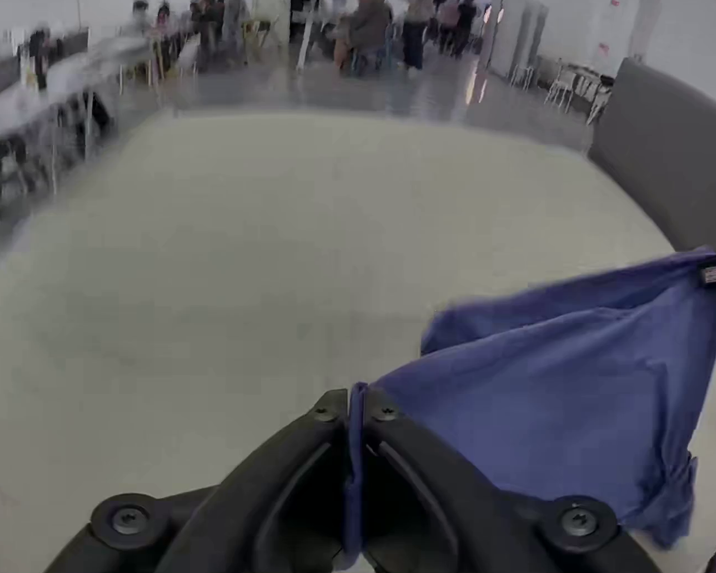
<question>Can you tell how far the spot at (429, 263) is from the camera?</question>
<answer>About 0.57 m</answer>
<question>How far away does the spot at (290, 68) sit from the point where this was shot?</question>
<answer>About 3.63 m</answer>
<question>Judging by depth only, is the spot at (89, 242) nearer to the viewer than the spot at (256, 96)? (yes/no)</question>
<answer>Yes</answer>
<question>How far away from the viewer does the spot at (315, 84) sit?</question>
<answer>About 3.09 m</answer>
